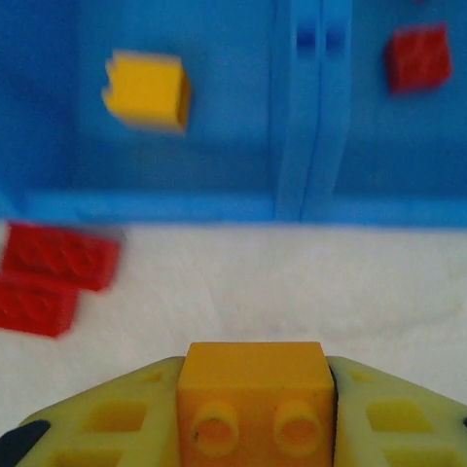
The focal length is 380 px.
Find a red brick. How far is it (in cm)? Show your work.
Position in the image: (418, 57)
Opposite edges: (414, 26), (421, 91)
Apparent span = √((421 − 414)² + (91 − 26)²) = 65 px
True span ≈ 3.7 cm
Distance from the camera = focal length × true span / apparent span = 380 × 3.7 / 65 = 21.6 cm
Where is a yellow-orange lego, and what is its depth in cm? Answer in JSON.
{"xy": [255, 403], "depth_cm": 7.1}
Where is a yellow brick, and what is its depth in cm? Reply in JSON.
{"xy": [147, 89], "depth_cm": 21.1}
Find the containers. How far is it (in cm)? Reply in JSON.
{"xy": [166, 206], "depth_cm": 19.1}
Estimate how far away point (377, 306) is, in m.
0.25
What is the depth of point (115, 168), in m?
0.25
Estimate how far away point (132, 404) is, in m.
0.07
